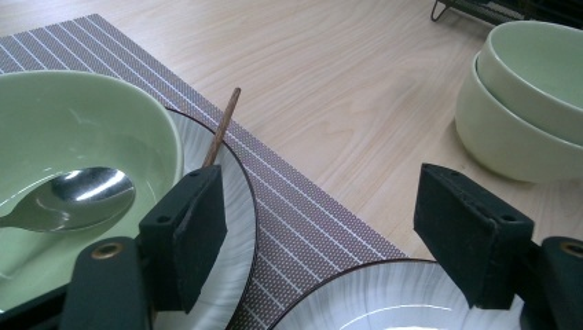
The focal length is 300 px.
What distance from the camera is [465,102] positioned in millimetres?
229

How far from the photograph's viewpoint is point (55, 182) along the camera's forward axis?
0.154 metres

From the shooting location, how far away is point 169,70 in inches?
10.60

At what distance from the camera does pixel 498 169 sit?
0.746 ft

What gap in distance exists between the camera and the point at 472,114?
0.220m

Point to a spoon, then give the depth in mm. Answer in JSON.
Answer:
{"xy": [81, 197], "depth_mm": 155}

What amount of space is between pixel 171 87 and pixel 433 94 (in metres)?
0.253

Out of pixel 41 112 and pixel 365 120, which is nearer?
pixel 41 112

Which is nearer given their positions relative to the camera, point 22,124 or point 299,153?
point 22,124

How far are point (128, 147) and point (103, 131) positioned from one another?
0.048 ft

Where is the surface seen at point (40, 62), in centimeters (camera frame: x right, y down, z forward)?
(-21.5, -8.8, 25.3)

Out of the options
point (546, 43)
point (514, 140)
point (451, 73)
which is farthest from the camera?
point (451, 73)

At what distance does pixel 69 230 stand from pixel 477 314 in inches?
7.94

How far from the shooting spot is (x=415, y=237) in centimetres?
19.8

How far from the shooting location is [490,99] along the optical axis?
0.199 meters

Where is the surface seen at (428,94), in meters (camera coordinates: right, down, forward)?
(0.138, -0.071, 0.300)

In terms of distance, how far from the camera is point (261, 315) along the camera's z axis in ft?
0.515

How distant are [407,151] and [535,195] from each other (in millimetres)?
105
